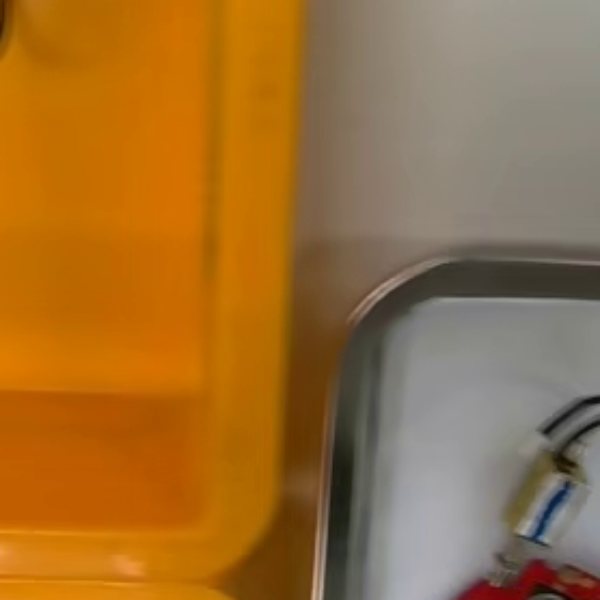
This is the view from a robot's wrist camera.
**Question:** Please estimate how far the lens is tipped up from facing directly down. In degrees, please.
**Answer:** 20 deg.

